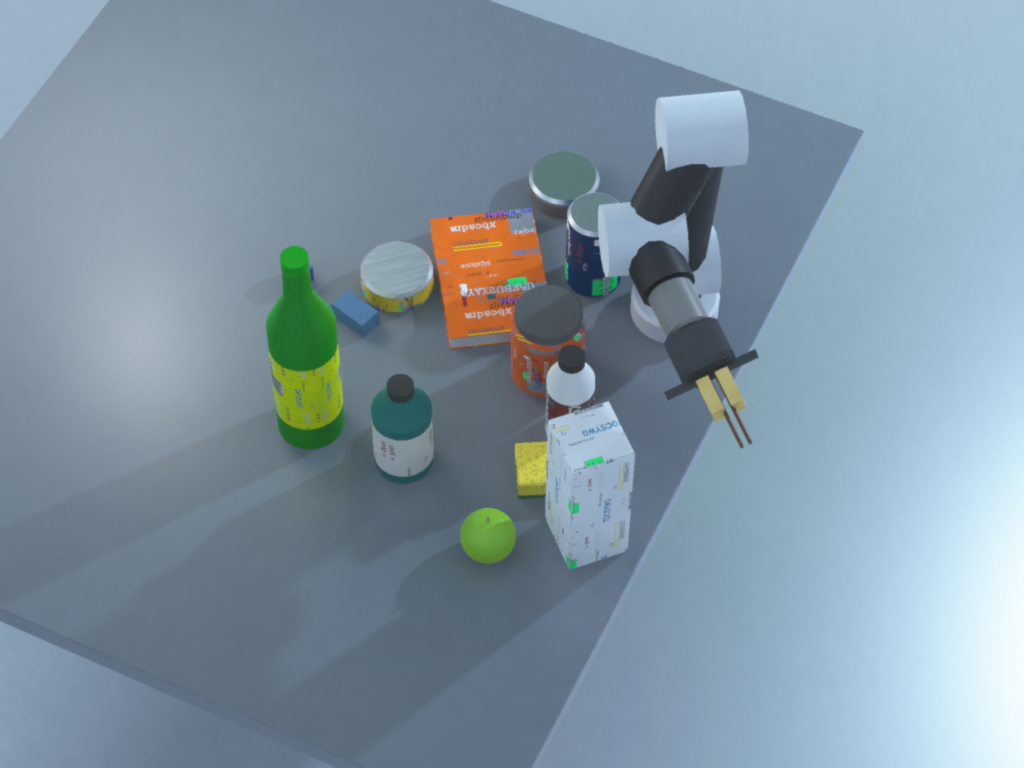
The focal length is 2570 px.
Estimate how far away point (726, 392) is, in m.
2.620
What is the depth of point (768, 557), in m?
3.529
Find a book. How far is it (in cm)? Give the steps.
Location: (485, 272)
Edge pixels: (440, 285), (543, 268)
Size in the image = √((543 - 440)² + (285 - 268)²) = 104 px
True size ≈ 12.3 cm
Distance = focal length × true size / size in the image = 2570 × 12.3 / 104 = 304.0 cm
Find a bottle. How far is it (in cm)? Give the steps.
Location: (304, 359)
Edge pixels: (269, 351), (337, 343)
Size in the image = √((337 - 269)² + (351 - 343)²) = 68 px
True size ≈ 7.3 cm
Distance = focal length × true size / size in the image = 2570 × 7.3 / 68 = 275.9 cm
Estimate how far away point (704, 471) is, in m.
3.611
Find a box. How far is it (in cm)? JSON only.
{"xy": [589, 485], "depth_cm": 268.4}
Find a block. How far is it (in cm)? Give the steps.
Location: (355, 313)
Edge pixels: (335, 300), (374, 327)
Size in the image = √((374 - 335)² + (327 - 300)²) = 47 px
True size ≈ 5.6 cm
Distance = focal length × true size / size in the image = 2570 × 5.6 / 47 = 306.2 cm
